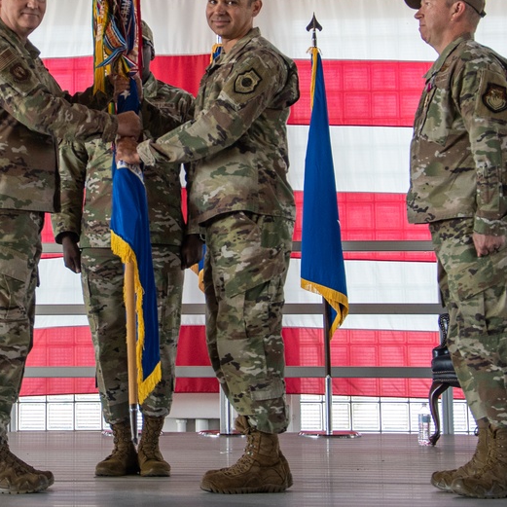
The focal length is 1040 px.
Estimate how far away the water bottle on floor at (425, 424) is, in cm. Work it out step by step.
Edges: (424, 403), (424, 445)
Actual size ≈ 19.3 cm
Apparent size = 445 − 403 = 42 px
Distance from the camera = focal length × actual size ÷ apparent size = 1040 × 19.3 ÷ 42 = 477.9 cm
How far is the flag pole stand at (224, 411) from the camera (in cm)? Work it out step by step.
Edges: (220, 390), (220, 437)
Actual size ≈ 22.5 cm
Apparent size = 437 − 390 = 47 px
Distance from the camera = focal length × actual size ÷ apparent size = 1040 × 22.5 ÷ 47 = 497.9 cm
